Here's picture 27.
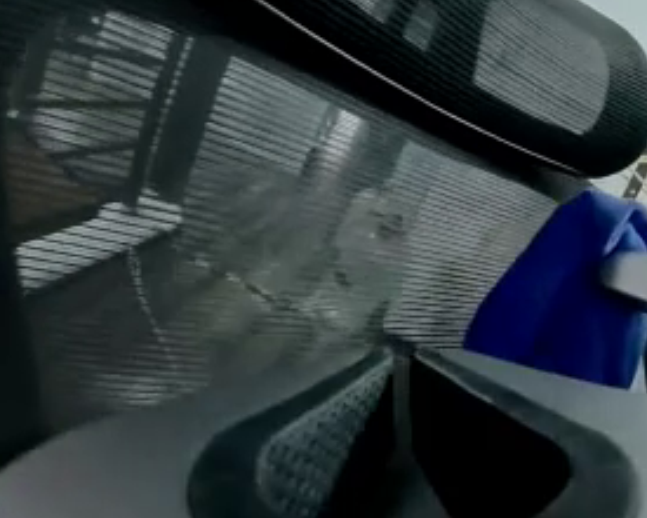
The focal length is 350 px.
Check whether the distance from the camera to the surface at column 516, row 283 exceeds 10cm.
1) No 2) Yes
2)
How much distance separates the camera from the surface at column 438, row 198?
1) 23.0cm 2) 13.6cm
1)
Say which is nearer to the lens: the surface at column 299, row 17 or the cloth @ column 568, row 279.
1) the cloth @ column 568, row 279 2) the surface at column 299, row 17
2)
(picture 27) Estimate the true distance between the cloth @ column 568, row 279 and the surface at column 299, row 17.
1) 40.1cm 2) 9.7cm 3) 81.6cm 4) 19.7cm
4)
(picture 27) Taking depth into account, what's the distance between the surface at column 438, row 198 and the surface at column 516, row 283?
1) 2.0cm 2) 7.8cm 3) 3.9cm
2)
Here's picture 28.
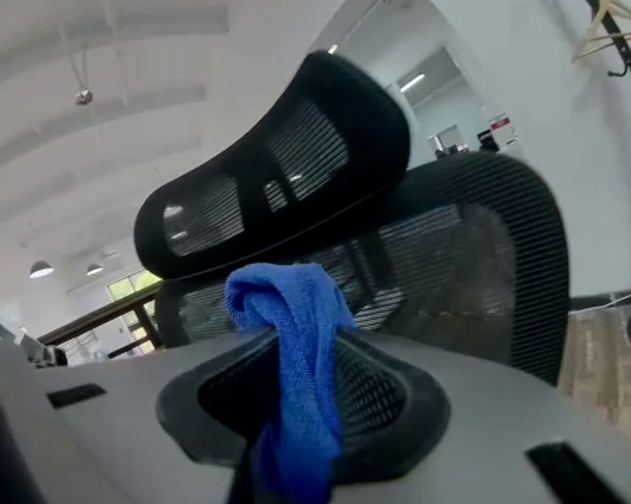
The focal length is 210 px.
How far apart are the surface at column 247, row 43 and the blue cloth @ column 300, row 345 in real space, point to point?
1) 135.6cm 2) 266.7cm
2)
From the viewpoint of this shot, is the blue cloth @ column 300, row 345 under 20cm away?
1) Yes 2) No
1)
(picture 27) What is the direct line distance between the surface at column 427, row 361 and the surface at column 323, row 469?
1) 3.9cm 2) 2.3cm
1)
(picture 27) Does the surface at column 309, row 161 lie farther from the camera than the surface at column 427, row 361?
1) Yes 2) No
1)
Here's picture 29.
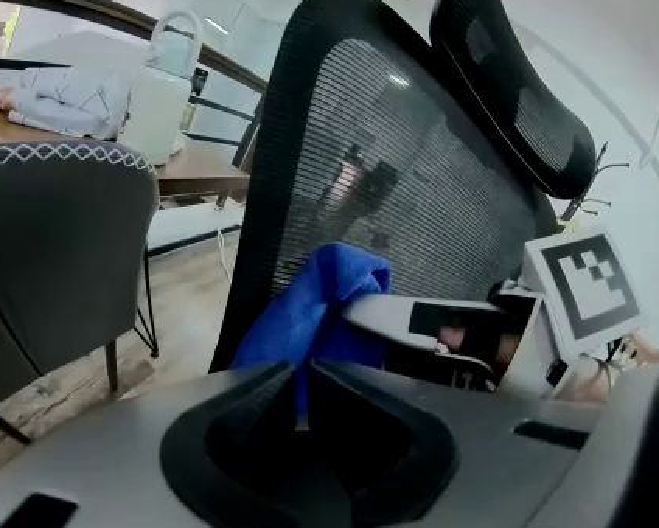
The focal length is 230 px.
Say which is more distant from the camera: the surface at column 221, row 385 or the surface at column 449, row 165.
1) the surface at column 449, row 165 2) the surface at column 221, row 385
1)
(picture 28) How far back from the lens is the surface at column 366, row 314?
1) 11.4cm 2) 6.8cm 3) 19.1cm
3)
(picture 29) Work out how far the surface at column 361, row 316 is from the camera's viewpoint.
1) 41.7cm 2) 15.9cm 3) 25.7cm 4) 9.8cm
2)
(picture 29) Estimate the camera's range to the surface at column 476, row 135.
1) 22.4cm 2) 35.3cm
1)
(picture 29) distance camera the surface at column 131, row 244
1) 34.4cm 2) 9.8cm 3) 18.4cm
3)
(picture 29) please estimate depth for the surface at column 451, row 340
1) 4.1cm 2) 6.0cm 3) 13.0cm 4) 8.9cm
3)
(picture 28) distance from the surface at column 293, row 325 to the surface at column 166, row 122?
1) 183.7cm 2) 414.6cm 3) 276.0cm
2)
